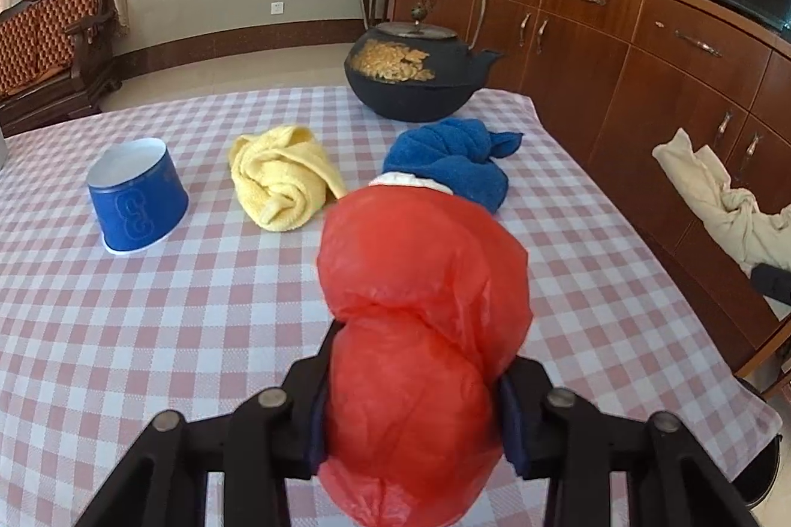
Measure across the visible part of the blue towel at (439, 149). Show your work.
Actual size ≈ 8.7 cm
Edges: (398, 135), (503, 172)
Apparent size = √((503 − 398)² + (172 − 135)²) = 111 px
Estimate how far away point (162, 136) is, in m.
0.325
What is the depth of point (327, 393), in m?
0.084
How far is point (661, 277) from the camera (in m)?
0.238
